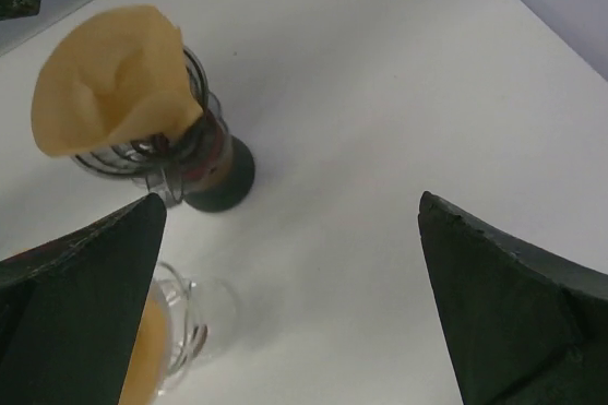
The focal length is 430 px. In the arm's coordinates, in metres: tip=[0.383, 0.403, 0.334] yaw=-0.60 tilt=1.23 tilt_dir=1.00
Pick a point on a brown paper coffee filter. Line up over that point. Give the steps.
Brown paper coffee filter: pixel (111, 85)
Going straight down, the gripper lands at: (311, 271)
Gap right in the picture ≈ -0.138 m
Gap up in the picture ≈ 0.113 m
Picture right, in the arm's axes = (cos(yaw), sin(yaw)) = (cos(-0.60), sin(-0.60)) = (0.825, -0.565)
Picture up, in the arm's axes = (-sin(yaw), cos(yaw)) = (0.565, 0.825)
Move = gap right * picture right + gap up * picture up = -0.138 * (0.825, -0.565) + 0.113 * (0.565, 0.825) = (-0.050, 0.171) m
Goal = tip + move = (0.383, 0.403) + (-0.050, 0.171) = (0.333, 0.574) m
Distance to move = sqrt((-0.050)^2 + 0.171^2) = 0.178 m
Lined up already (within 0.02 m)? 0.178 >= 0.02, so no
